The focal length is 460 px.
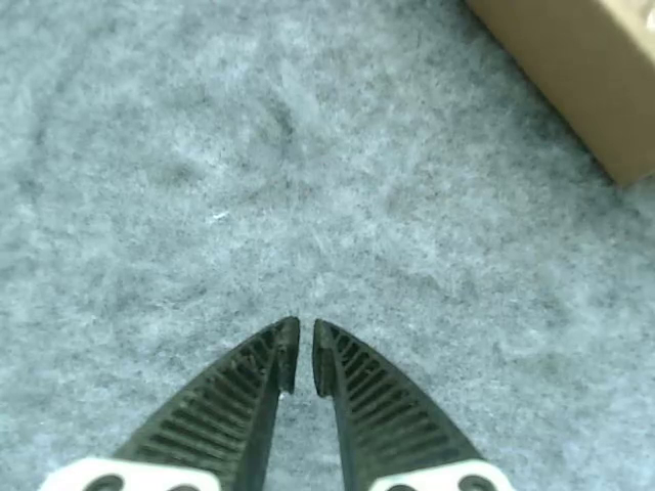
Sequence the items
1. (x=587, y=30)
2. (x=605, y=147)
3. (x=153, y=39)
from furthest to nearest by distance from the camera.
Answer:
(x=153, y=39) > (x=605, y=147) > (x=587, y=30)

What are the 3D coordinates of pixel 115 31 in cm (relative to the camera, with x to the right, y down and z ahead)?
(-7.7, -7.4, 15.9)

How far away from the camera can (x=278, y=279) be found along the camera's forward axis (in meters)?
0.143

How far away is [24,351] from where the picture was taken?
0.143 meters

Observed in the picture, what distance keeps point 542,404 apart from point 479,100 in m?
0.095

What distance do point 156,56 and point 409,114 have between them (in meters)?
0.088

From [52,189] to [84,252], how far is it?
2.4cm

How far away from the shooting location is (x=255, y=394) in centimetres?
9.5

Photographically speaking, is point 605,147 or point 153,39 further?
point 153,39

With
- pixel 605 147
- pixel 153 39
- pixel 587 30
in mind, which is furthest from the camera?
pixel 153 39

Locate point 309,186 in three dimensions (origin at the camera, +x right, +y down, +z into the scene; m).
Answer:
(-0.010, -0.019, 0.147)

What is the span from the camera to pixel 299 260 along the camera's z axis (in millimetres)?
144

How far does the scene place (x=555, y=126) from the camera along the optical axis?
0.147m

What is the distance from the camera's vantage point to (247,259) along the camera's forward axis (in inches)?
5.69

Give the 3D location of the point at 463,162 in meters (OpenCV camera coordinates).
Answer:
(0.039, -0.027, 0.146)

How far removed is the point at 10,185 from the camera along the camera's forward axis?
15.1 cm

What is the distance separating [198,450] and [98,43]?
143mm

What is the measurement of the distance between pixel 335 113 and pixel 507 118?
5.5 centimetres

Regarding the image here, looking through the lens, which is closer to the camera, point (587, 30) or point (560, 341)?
point (587, 30)

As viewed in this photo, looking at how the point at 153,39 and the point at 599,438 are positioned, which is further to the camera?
the point at 153,39

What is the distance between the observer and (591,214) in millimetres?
142

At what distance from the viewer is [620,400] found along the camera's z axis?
0.134 metres

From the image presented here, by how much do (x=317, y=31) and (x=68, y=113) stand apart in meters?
0.088
